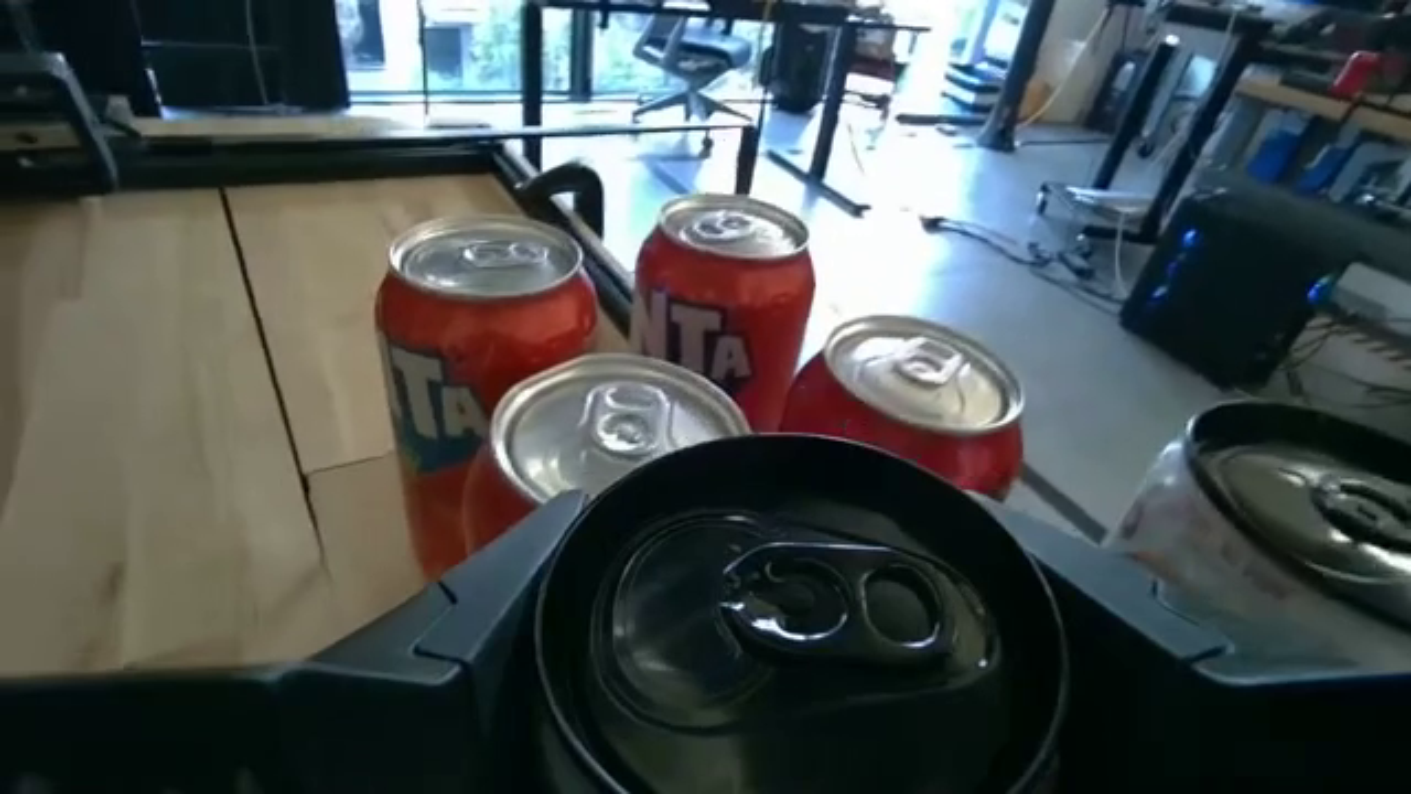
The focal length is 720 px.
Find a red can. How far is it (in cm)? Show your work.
Location: (722, 298)
Opposite edges: (636, 286), (806, 326)
Size in the image = sqrt((806 - 636)**2 + (326 - 286)**2) = 175 px
Actual size ~ 6.1 cm
Depth = focal length * actual size / size in the image = 720 * 6.1 / 175 = 25.1 cm
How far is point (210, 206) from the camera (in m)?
0.570
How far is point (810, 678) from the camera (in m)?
0.073
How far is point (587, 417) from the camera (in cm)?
15.1
